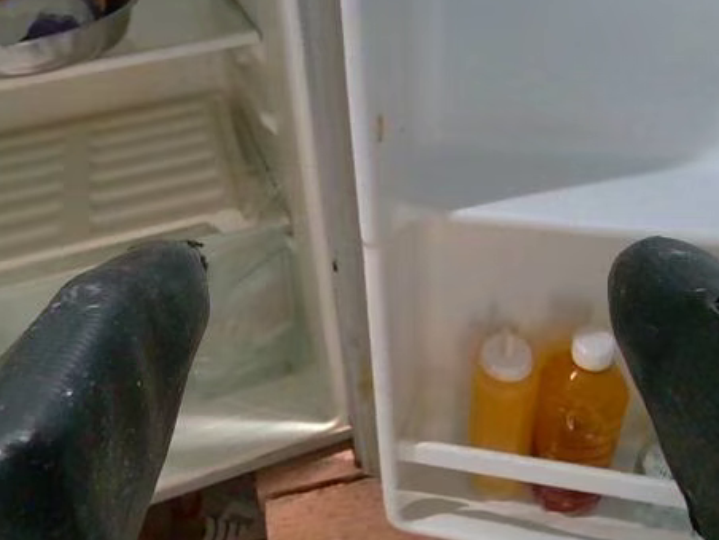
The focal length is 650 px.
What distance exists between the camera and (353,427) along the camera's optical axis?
0.657 meters

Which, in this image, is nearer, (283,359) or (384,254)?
(384,254)

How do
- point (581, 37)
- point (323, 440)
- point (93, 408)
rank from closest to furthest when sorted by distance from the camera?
1. point (93, 408)
2. point (581, 37)
3. point (323, 440)

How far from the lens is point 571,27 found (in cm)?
33.4

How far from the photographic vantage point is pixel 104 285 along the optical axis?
0.244 feet

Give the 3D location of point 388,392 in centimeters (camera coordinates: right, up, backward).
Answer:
(2.0, -8.6, -46.1)

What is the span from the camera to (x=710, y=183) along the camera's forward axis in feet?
1.174

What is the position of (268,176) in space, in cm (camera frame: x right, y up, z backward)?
(-8.7, 8.9, -61.9)

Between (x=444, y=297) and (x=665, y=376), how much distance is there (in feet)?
1.344

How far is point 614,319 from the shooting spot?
103 millimetres

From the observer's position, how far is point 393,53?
1.057 ft

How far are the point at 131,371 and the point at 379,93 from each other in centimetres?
26.3

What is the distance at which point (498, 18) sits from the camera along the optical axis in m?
0.338

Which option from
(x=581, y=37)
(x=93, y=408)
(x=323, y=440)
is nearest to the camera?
(x=93, y=408)

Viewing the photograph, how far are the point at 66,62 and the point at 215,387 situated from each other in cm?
37.8

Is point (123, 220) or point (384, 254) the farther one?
point (123, 220)

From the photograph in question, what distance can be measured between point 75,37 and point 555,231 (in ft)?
1.166

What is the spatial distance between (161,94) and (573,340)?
1.734 ft

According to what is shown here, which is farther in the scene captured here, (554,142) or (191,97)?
(191,97)

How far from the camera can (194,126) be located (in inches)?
27.42

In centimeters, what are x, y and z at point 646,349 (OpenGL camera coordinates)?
(4.0, -1.1, -9.0)

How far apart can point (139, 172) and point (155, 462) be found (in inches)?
23.40

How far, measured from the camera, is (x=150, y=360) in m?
0.080
